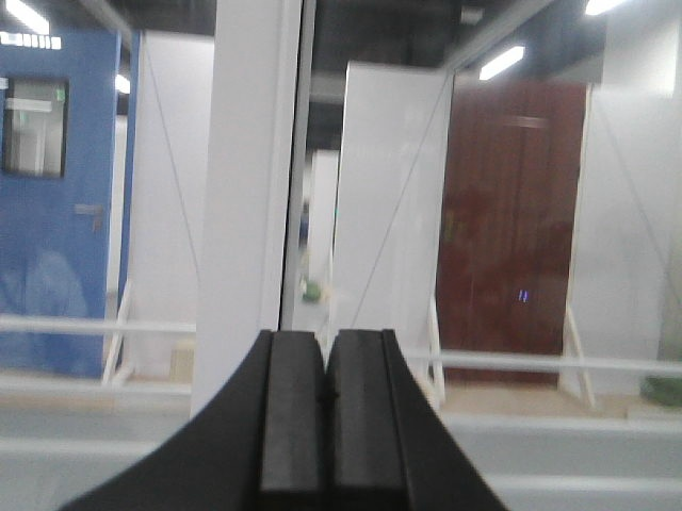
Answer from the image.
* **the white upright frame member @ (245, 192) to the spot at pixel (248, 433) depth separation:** 35.9 centimeters
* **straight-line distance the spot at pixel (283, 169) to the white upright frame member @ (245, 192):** 3.7 centimeters
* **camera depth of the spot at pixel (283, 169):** 43.7 centimeters
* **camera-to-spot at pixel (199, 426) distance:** 8.0 centimeters
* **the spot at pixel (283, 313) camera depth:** 45.7 centimeters
